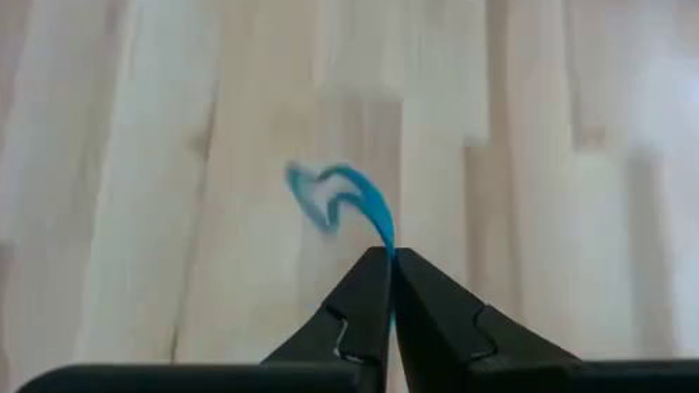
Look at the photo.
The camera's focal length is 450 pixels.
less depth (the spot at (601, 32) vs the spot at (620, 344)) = The spot at (620, 344)
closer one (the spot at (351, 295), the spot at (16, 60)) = The spot at (351, 295)
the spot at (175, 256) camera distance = 19.6 centimetres
